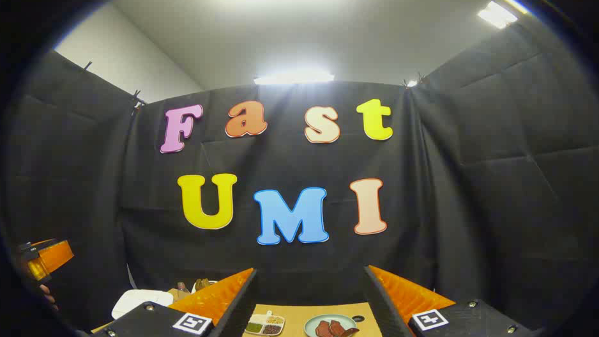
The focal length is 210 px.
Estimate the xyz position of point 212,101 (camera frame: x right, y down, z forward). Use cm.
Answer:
(-51.2, -45.4, 107.9)

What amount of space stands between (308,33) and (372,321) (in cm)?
269.1

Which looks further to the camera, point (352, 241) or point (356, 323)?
point (352, 241)

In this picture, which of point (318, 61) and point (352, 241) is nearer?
point (352, 241)

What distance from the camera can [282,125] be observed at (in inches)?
41.22

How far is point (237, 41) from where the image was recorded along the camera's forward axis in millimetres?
1854

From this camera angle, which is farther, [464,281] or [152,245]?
[152,245]

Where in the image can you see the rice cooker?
(141,301)

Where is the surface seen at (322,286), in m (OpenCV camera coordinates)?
(0.107, 0.658, 0.849)

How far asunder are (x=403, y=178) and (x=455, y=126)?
0.413 metres

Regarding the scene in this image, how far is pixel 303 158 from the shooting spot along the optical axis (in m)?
1.003

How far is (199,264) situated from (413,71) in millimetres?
3294

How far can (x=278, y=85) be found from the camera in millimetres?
1120

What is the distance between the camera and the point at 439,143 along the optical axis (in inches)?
32.92

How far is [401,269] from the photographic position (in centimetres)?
80.9

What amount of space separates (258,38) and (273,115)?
5.280 ft

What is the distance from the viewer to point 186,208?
90.9cm

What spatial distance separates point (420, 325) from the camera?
0.161ft
